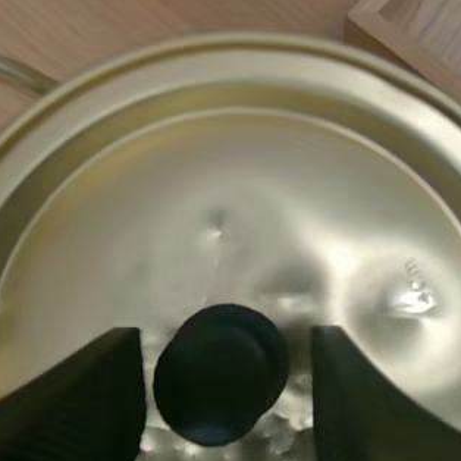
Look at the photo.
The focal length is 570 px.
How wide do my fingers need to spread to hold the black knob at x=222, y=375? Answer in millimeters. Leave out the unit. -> 30
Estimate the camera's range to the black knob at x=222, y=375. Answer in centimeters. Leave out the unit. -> 11.0
